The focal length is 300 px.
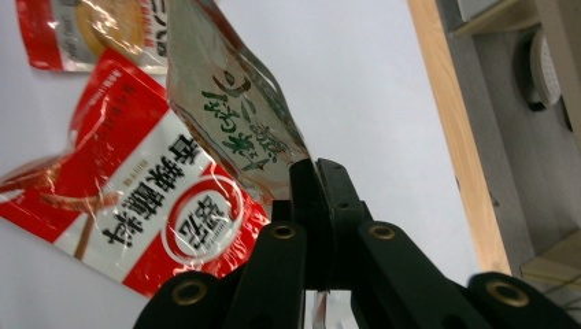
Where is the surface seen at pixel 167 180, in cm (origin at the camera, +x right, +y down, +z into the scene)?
(-10.8, 1.4, 26.5)

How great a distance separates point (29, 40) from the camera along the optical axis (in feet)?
0.742

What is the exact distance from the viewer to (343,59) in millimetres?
361

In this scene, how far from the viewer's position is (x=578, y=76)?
1.043 metres

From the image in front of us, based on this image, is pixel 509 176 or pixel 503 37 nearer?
pixel 509 176

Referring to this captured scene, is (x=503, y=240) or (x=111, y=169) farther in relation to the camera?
(x=503, y=240)

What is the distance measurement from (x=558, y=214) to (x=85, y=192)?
6.638 feet

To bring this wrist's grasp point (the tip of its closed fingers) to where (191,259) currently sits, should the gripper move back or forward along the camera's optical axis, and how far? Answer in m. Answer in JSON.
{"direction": "forward", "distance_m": 0.153}

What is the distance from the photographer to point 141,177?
254 mm

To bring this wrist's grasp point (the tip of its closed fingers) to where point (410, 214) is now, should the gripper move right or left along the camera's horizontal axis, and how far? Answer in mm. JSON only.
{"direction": "right", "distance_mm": 143}

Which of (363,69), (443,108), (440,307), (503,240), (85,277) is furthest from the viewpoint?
(503,240)

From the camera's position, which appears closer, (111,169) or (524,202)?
(111,169)

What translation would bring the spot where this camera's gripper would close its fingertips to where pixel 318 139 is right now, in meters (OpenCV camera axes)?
(0.024, -0.037, 0.222)

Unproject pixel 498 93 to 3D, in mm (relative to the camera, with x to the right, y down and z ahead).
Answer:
(1027, -350, 1448)

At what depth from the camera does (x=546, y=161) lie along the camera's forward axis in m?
1.535

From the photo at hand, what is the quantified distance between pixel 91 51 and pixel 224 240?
0.198m

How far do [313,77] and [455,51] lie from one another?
133.9cm

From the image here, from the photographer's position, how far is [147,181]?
0.257 meters

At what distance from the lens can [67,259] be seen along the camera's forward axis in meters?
0.232

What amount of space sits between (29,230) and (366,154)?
1.056ft

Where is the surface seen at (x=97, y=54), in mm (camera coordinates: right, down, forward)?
(-160, -93, 247)

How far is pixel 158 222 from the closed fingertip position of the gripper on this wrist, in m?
0.194

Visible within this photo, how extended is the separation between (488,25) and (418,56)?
1.294m

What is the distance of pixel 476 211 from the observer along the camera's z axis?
0.447 metres

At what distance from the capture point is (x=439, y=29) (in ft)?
1.530

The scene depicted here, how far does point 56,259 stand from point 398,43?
0.440m

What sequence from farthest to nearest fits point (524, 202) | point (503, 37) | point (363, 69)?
point (503, 37) → point (524, 202) → point (363, 69)
